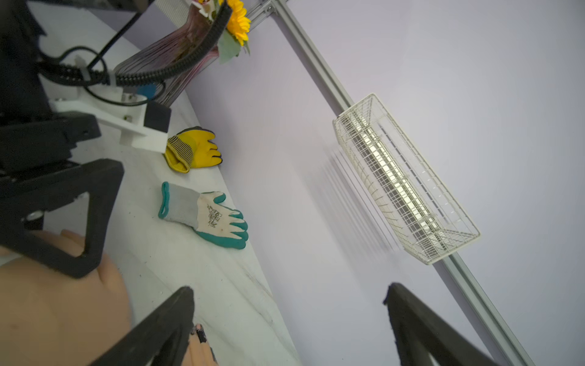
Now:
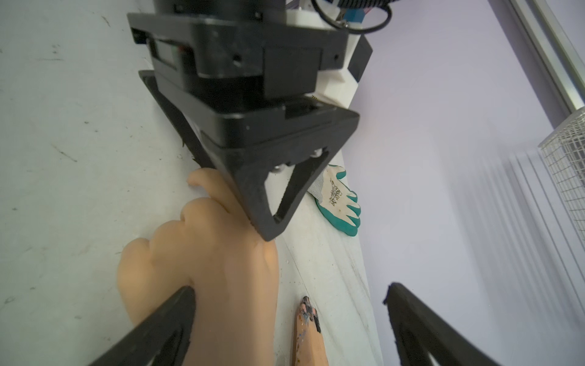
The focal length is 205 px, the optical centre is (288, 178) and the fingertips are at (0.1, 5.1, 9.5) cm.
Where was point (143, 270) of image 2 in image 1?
out of view
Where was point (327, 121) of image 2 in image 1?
[72, 176]
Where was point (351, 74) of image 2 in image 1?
[151, 128]
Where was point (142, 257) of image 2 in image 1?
out of view
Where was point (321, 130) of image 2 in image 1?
[68, 182]
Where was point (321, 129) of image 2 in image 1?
[68, 181]
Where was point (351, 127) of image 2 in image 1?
[115, 173]
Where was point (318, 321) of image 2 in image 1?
[204, 334]
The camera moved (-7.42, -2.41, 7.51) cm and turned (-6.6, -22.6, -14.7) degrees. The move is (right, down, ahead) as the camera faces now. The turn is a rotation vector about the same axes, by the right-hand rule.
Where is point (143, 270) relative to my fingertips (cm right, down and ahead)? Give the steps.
In image 1: out of view, so can't triangulate
Estimated depth ≈ 11.4 cm
Right of the camera ≈ -8.1 cm
Down from the camera ≈ 4.8 cm
Offset = (right, down, depth) − fingertips = (-8.1, 4.8, 11.4) − (0.1, 5.1, 9.5) = (-8.2, -0.3, 1.9) cm
If I closed now, would that point be between the fingertips? no
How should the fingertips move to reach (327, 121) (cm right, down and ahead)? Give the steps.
In image 1: (72, 176)
Lens distortion: small
Without the rotation = (72, 176) rotated by (6.6, 22.6, 14.7) degrees = (202, 122)
Disparity in x = 202 − 327 = -125 px
Pixels from centre = 202 − 288 = -86 px
Depth = (focal length × move right − pixels from centre × move ahead) ÷ disparity = (205 × (-7.42) − (-86) × 7.51) ÷ (-125) = (-1521.1 − (-645.86)) ÷ (-125) = -875.24 ÷ (-125) = 7.0 cm
Right of the camera = (x − centre x) × depth ÷ focal length = (327 − 288) × 7.0 ÷ 205 = 1.3 cm
Down from the camera = (y − centre y) × depth ÷ focal length = (121 − 178) × 7.0 ÷ 205 = -1.9 cm
Offset = (right, down, depth) − fingertips = (1.3, -1.9, 7.0) − (0.1, 5.1, 9.5) = (1.2, -7.0, -2.5) cm
If I closed now, would that point be between the fingertips? no
